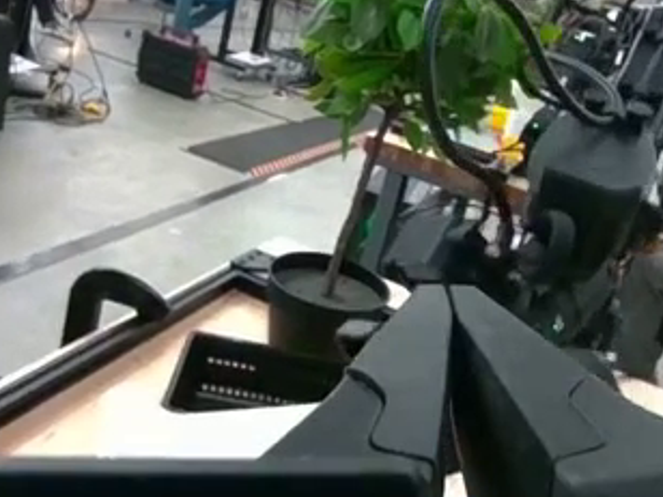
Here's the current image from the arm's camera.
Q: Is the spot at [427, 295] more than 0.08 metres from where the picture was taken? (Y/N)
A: Y
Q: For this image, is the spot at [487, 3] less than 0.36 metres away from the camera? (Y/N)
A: N
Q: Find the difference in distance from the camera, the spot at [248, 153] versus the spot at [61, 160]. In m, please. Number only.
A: 0.83
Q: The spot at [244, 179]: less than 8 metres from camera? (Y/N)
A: Y
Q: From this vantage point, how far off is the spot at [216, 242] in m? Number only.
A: 3.16
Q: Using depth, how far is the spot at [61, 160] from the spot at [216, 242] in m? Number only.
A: 1.05
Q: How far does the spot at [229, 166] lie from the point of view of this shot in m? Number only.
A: 4.14
